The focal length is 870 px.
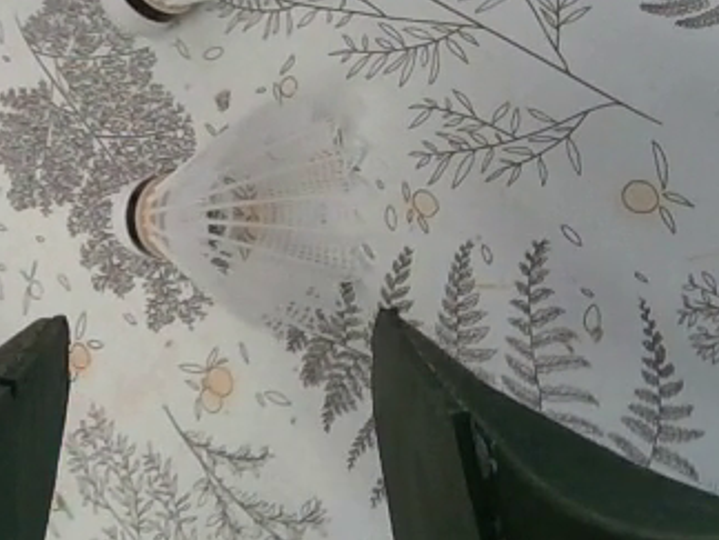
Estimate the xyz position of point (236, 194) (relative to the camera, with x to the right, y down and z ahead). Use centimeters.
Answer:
(-3.8, -2.3, 26.6)

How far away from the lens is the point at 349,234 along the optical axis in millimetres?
261

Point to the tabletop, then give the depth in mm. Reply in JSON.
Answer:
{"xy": [671, 127], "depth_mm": 224}

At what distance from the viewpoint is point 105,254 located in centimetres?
30.1

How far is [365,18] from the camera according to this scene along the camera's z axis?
0.253m

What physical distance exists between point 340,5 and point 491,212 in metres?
0.075

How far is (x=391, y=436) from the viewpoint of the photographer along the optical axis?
0.136 metres

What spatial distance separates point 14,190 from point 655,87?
22.3cm

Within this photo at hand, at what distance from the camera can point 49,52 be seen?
304 mm

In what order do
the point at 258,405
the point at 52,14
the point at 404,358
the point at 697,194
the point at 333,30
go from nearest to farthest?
1. the point at 404,358
2. the point at 697,194
3. the point at 333,30
4. the point at 258,405
5. the point at 52,14

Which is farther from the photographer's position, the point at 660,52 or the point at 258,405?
the point at 258,405

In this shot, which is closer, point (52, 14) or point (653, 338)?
point (653, 338)

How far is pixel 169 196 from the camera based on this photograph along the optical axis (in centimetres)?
27.2

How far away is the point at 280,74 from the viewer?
266 mm

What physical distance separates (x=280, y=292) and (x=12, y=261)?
0.118 metres

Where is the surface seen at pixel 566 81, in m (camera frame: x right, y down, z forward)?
(0.053, -0.049, 0.233)

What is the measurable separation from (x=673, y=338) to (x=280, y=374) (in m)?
0.113

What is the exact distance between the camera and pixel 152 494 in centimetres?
30.1
